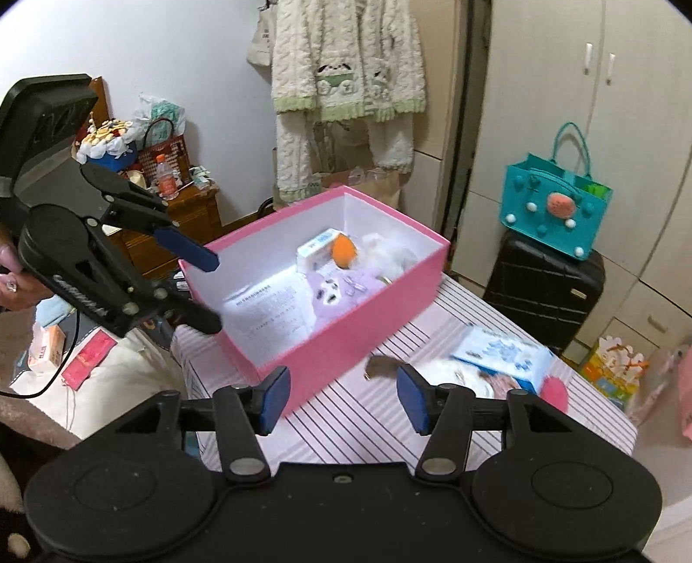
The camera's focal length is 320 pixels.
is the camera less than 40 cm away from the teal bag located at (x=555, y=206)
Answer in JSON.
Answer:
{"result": false}
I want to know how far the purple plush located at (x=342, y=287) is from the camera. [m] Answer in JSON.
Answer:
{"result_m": 0.422}
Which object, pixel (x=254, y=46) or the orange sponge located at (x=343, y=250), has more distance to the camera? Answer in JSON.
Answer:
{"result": "pixel (x=254, y=46)"}
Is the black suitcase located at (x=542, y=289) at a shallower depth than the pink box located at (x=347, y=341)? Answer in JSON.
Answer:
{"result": false}
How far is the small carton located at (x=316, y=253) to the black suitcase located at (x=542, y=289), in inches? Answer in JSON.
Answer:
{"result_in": 27.9}
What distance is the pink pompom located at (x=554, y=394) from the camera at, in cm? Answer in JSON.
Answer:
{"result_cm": 30.1}
